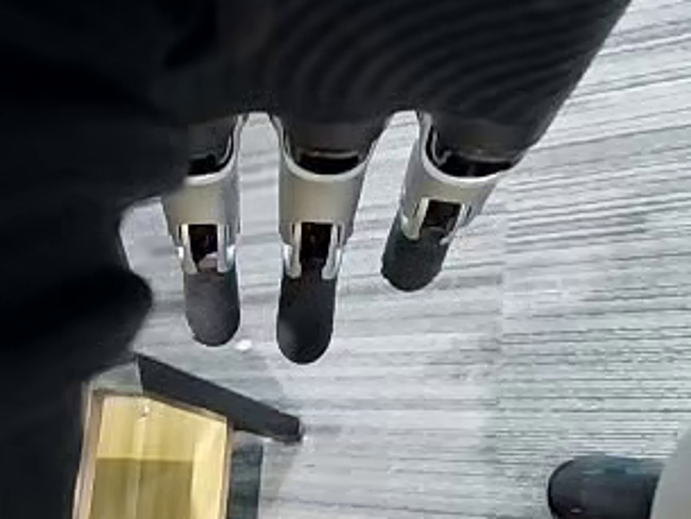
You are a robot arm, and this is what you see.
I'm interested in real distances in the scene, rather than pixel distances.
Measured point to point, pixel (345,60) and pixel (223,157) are 41 mm apart.
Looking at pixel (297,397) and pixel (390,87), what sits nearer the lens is pixel (390,87).
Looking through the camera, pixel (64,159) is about 50 mm away.
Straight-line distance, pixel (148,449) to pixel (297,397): 161 mm.
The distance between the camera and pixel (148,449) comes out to 560 mm.
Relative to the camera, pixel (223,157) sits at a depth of 113 mm.
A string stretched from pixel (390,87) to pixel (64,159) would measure 43 mm.
